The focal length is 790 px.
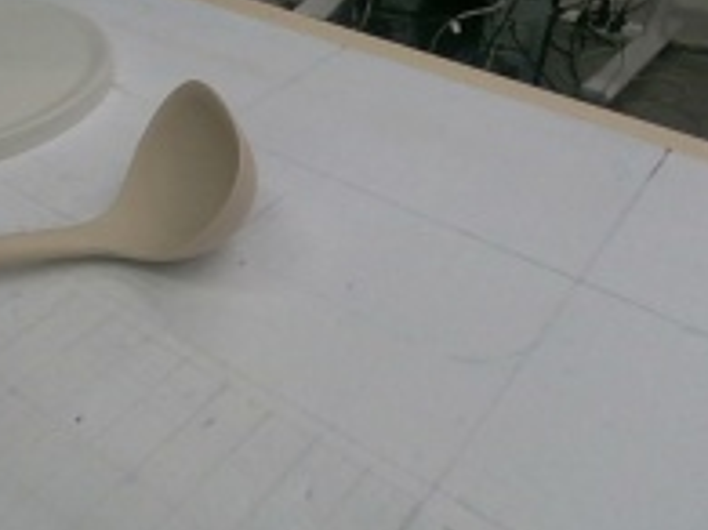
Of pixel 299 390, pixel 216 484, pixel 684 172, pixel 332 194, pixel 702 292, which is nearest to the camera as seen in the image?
pixel 216 484

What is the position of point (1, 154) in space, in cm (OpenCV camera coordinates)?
(-17.6, -5.5, 37.7)

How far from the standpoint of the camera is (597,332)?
314mm

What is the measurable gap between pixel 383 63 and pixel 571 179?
0.491ft

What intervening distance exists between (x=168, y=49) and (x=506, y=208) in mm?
244

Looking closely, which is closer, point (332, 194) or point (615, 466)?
point (615, 466)

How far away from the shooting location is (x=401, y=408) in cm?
27.8

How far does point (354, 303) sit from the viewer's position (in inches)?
12.48

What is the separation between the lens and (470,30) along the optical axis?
69.22 inches

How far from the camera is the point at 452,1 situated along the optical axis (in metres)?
1.798

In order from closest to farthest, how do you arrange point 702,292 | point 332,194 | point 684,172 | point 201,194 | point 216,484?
point 216,484 < point 201,194 < point 702,292 < point 332,194 < point 684,172

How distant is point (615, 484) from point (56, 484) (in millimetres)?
177

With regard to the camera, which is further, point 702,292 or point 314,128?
point 314,128

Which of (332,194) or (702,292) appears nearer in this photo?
(702,292)

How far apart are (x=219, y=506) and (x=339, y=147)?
8.47 inches

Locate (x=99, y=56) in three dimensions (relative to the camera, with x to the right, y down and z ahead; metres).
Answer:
(-0.150, -0.123, 0.447)

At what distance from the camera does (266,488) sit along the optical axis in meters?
0.249

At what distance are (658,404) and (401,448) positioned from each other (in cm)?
9.4

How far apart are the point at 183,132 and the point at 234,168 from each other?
4.3 centimetres

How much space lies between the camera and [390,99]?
1.470 ft

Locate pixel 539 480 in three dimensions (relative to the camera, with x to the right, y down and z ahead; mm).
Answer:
(58, 68, 260)

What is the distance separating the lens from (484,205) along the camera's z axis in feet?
1.228

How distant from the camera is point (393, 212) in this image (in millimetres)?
366
